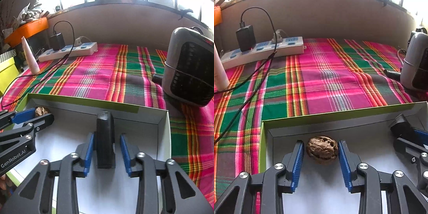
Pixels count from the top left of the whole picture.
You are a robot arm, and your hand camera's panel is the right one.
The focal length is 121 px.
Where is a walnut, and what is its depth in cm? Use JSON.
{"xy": [322, 149], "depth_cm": 10.6}
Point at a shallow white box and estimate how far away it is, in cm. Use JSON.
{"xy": [360, 120], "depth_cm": 14.1}
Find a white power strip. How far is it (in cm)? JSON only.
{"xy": [262, 50], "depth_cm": 24.0}
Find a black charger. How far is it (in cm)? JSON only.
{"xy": [245, 37], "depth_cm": 21.7}
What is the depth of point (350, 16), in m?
0.349
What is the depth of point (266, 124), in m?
0.114
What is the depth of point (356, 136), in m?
0.142
